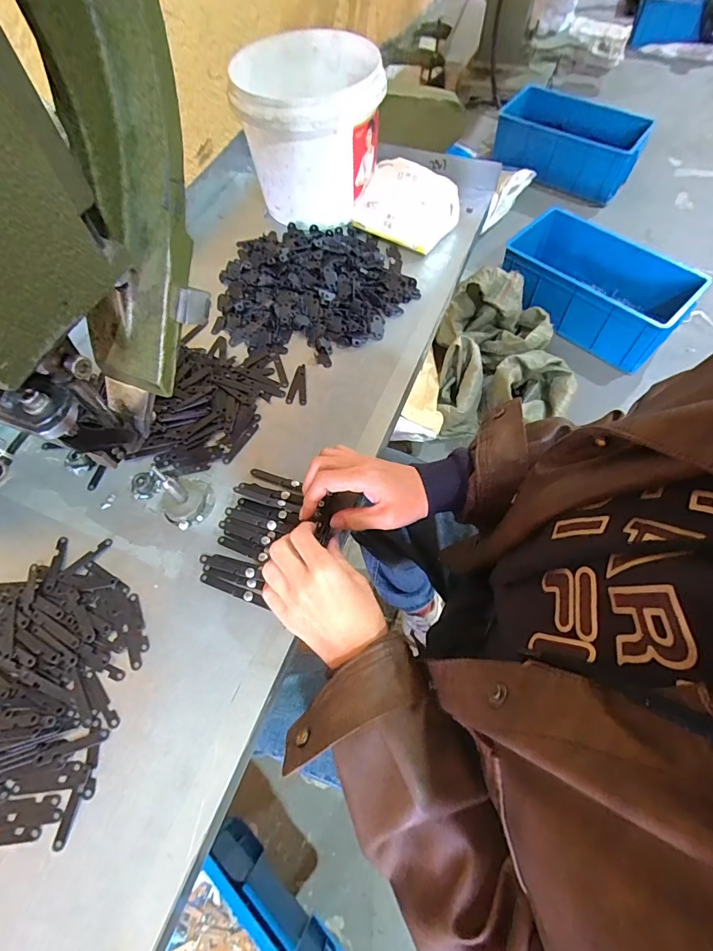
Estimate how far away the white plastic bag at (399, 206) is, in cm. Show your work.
Edge pixels: (367, 185), (457, 225)
True size ≈ 12.7 cm
Size in the image = √((457 - 367)² + (225 - 185)²) = 98 px
Focal length ≈ 440 px
Distance from the camera = focal length × true size / size in the image = 440 × 12.7 / 98 = 57.0 cm
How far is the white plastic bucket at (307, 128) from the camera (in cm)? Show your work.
Edge pixels: (307, 29), (307, 228)
True size ≈ 26.2 cm
Size in the image = 228 - 29 = 199 px
Distance from the camera = focal length × true size / size in the image = 440 × 26.2 / 199 = 57.9 cm
